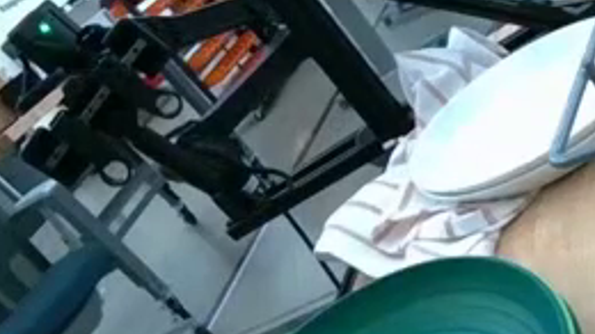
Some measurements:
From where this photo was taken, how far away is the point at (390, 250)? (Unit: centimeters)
It's 60.0 cm away.

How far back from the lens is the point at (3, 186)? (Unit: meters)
About 3.544 m from the camera.

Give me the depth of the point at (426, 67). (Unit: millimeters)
733 mm or so.

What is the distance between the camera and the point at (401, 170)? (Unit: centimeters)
The camera is 67.2 cm from the point at (401, 170).

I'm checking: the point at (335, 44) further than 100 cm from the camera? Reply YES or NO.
NO

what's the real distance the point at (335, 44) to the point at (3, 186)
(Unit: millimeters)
Looks like 3042 mm.

